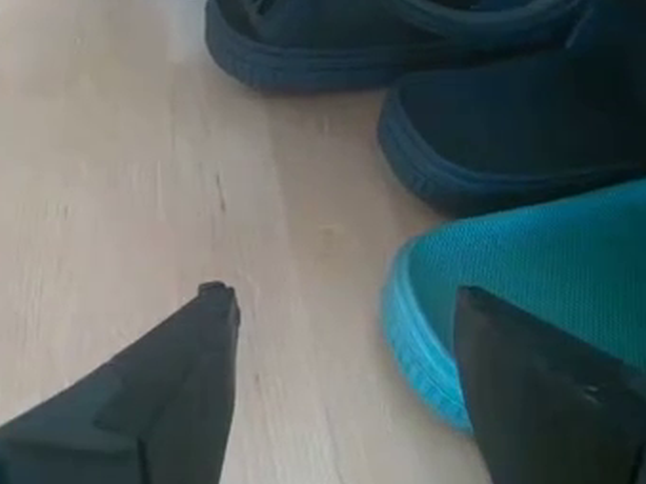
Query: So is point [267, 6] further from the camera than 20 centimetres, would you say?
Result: yes
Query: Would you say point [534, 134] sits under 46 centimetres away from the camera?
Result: yes
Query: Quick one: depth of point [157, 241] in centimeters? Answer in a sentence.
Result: Point [157, 241] sits about 24.3 centimetres away.
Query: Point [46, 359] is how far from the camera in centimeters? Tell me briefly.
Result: Maybe 20.5 centimetres.
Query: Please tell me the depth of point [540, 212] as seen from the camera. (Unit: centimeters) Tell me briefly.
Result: Roughly 23.9 centimetres from the viewpoint.
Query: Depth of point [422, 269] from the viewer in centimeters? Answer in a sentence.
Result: I'd say 21.1 centimetres.
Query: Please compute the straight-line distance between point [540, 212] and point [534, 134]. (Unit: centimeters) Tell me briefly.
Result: approx 4.5 centimetres
